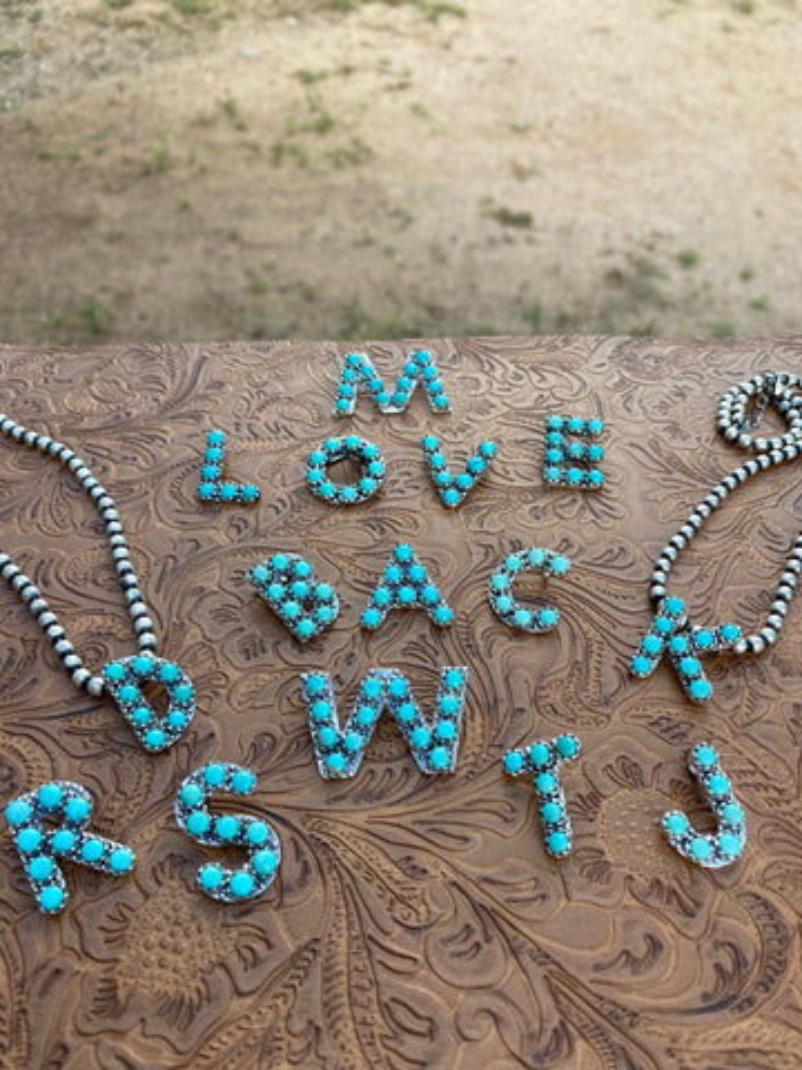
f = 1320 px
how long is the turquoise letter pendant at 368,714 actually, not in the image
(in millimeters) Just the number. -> 31
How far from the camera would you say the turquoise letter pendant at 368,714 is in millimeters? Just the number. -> 271
